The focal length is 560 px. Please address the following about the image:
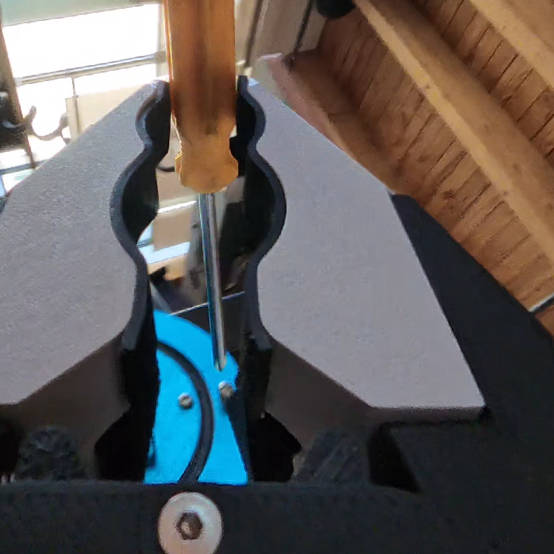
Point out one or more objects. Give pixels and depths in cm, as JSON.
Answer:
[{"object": "small screw", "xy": [226, 389], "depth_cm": 23.5}, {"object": "blue wheel", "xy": [179, 439], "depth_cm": 22.0}, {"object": "screwdriver", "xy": [195, 40], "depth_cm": 12.0}]

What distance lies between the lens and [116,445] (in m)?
0.204

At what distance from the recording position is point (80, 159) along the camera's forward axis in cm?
9.8

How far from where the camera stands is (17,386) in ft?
0.222

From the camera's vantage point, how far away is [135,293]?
78mm
